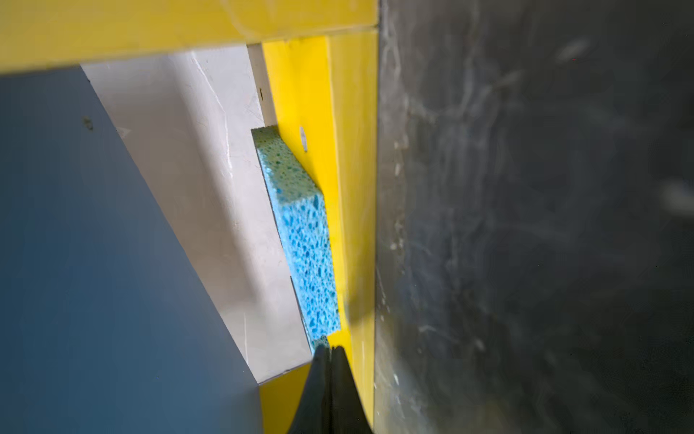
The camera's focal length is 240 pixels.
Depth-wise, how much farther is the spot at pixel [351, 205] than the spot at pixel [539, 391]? 1.5 inches
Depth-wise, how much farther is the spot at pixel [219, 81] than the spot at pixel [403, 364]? 10.9 inches
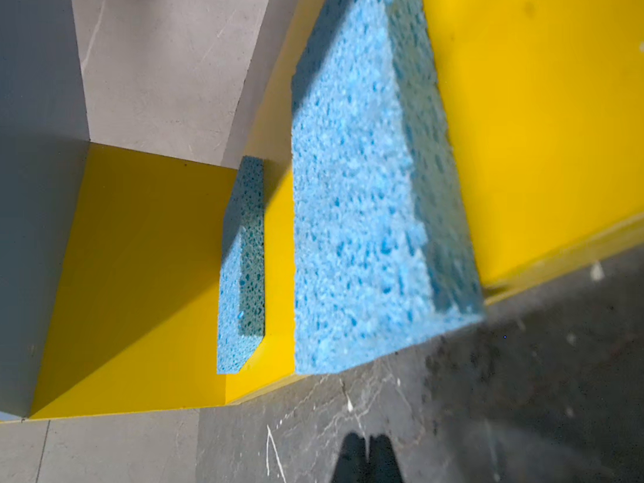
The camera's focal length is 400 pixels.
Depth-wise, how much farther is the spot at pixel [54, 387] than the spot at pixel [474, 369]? 7.6 inches
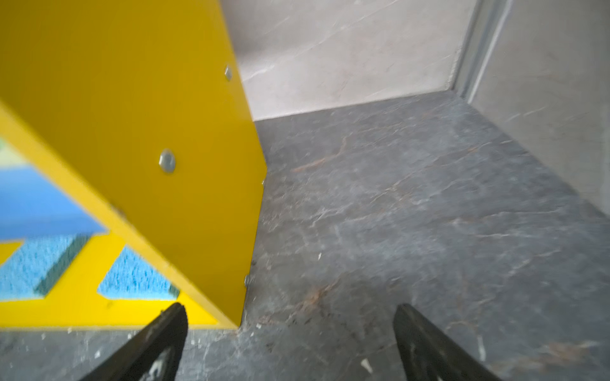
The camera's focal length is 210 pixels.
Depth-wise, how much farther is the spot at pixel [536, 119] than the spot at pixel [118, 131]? 8.4 inches
